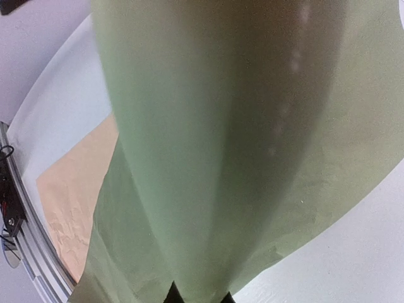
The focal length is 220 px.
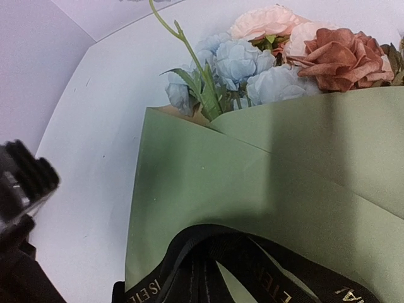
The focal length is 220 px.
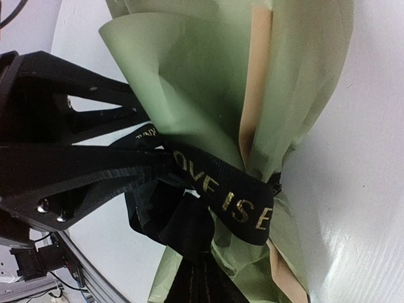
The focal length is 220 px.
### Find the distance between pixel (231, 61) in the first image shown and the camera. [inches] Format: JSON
{"estimate_in": 9.7}

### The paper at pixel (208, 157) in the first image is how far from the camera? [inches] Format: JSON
{"estimate_in": 9.2}

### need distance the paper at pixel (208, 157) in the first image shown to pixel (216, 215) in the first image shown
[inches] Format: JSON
{"estimate_in": 2.4}

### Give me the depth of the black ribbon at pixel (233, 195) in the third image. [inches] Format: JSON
{"estimate_in": 3.1}

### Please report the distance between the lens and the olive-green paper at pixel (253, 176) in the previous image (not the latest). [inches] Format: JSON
{"estimate_in": 4.5}

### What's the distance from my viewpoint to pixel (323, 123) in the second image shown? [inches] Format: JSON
{"estimate_in": 4.4}

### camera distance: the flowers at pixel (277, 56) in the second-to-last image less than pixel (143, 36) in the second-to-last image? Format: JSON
{"estimate": true}

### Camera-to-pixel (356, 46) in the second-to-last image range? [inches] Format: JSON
{"estimate_in": 3.8}

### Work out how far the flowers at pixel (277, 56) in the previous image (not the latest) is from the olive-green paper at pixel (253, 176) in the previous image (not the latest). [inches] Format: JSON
{"estimate_in": 4.5}

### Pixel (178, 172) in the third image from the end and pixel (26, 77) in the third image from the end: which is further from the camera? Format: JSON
{"estimate": "pixel (26, 77) in the third image from the end"}

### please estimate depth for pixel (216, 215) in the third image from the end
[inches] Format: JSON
{"estimate_in": 8.8}

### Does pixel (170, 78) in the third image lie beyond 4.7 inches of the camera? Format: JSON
{"estimate": false}

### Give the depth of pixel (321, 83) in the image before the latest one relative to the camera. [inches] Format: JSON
{"estimate_in": 4.5}

